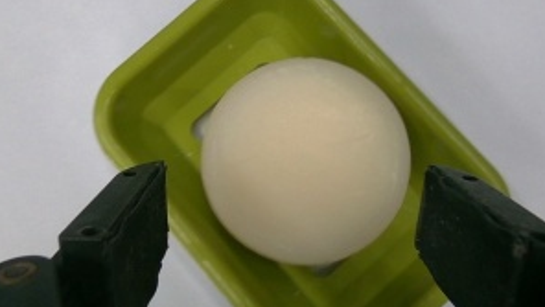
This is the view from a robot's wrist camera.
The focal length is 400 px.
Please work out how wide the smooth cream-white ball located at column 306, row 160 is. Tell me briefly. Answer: The smooth cream-white ball located at column 306, row 160: about 6.6 cm.
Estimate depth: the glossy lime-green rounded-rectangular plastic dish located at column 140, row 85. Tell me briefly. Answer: It's roughly 14.2 cm from the lens.
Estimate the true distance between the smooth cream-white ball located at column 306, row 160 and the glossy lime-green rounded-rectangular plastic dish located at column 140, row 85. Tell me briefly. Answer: Roughly 6.5 cm in a straight line.
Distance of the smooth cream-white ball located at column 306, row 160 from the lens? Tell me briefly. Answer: About 12.2 cm from the camera.
